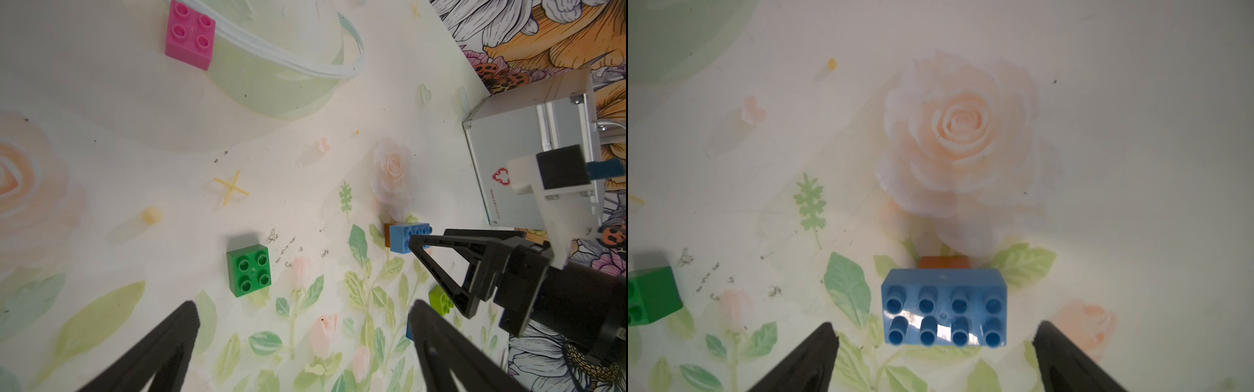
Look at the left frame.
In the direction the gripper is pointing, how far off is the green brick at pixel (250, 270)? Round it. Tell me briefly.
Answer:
The axial distance from the jaws to the green brick at pixel (250, 270) is 7 centimetres.
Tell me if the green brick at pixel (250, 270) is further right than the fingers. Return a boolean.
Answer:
false
